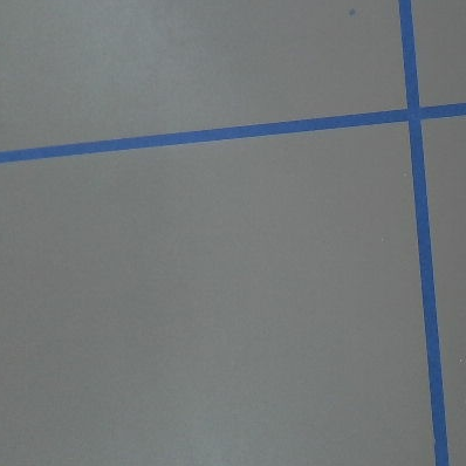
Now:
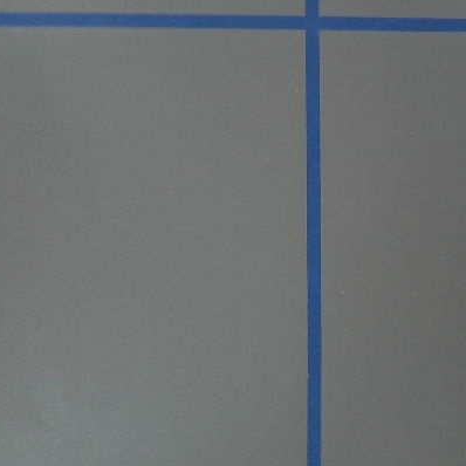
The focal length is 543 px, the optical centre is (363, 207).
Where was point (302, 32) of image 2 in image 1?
[405, 123]
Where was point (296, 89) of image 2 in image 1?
[404, 175]
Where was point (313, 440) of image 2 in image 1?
out of view
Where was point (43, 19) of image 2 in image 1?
[191, 137]
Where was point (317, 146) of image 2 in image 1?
[427, 225]
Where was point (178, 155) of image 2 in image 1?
[305, 241]
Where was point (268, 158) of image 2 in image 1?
[383, 239]
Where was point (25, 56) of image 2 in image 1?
[179, 169]
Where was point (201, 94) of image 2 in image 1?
[322, 187]
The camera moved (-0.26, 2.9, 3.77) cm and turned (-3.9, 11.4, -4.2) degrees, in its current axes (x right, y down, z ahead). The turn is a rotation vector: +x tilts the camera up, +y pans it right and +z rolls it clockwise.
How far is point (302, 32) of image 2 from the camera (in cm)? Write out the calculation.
Match in image 1: (405, 123)
Lens distortion: small
Without the rotation = (405, 123) rotated by (3.9, -11.4, 4.2) degrees = (304, 84)
Shift in y = 84 - 32 = 52 px
Pixels from centre = 84 - 207 = -123 px
Depth = (focal length * move down - pixels from centre * move ahead) / shift = (543 * 2.9 - (-123) * 3.77) / 52 = (1574.7 - (-463.71)) / 52 = 2038.41 / 52 = 39.2 cm
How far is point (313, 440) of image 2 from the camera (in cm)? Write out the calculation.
Match in image 1: out of view, so can't triangulate
Estimated depth: about 39.8 cm
